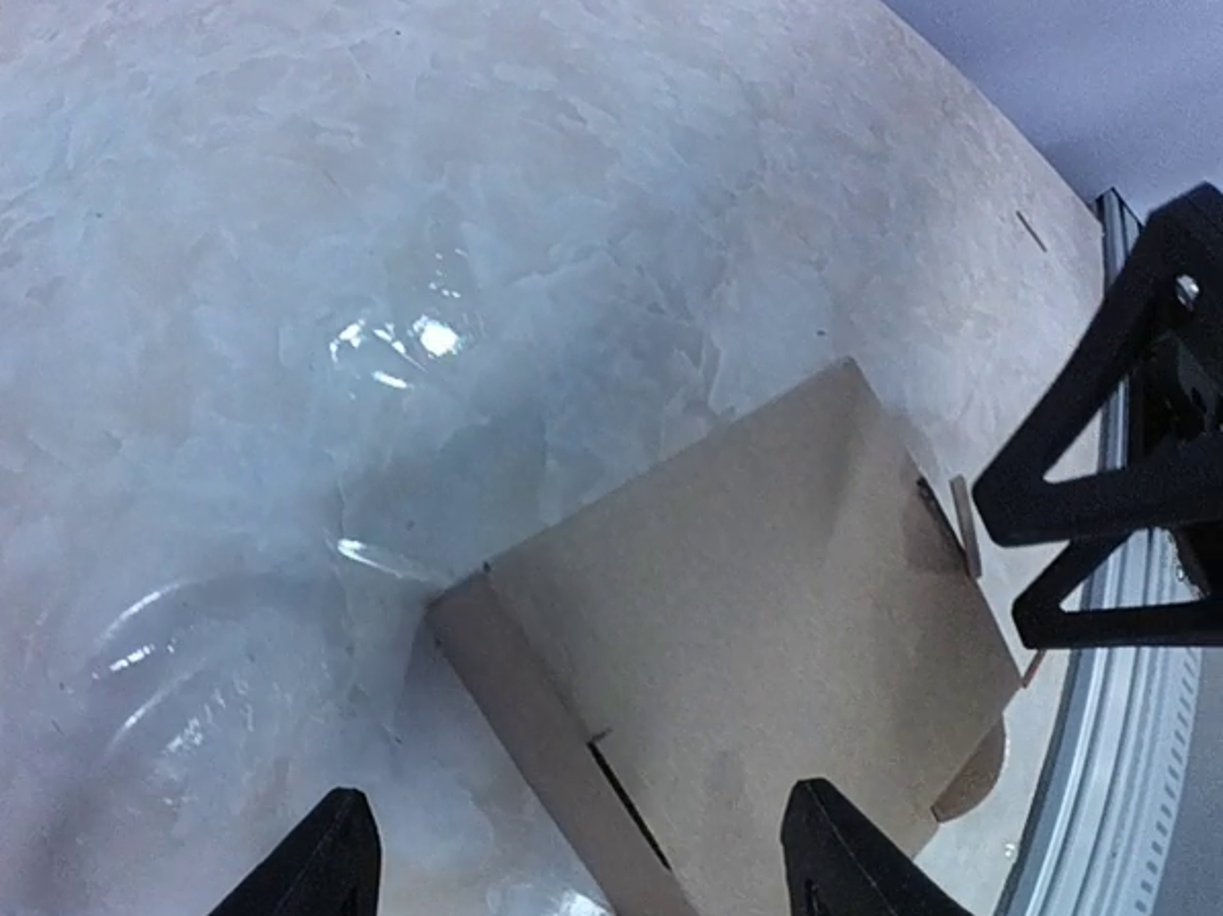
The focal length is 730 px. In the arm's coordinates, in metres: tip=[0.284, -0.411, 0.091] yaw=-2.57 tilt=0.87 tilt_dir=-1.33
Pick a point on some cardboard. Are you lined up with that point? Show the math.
Cardboard: at (761, 619)
Spot straight below the gripper: (460, 777)
Error right in the image ≈ 0.049 m
Error up in the image ≈ 0.033 m
Image right, in the arm's axes = (cos(yaw), sin(yaw)) = (cos(-2.57), sin(-2.57)) = (-0.841, -0.541)
Image up, in the arm's axes = (-sin(yaw), cos(yaw)) = (0.541, -0.841)
Move = error right × image right + error up × image up = 0.049 × (-0.841, -0.541) + 0.033 × (0.541, -0.841) = (-0.023, -0.054) m
New position = tip + move = (0.284, -0.411) + (-0.023, -0.054) = (0.261, -0.465) m
Length of the move = √((-0.023)² + (-0.054)²) = 0.059 m
Lined up (within 0.02 m)? 0.059 ≥ 0.02, so no
